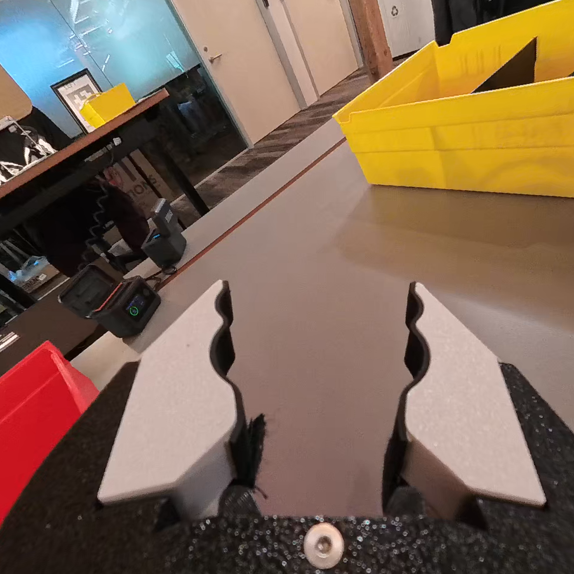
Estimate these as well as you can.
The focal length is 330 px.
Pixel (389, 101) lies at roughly 47 centimeters from the camera.
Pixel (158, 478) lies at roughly 6 centimeters from the camera.
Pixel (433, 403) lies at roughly 7 centimeters from the camera.
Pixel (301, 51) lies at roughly 439 centimeters from the camera.
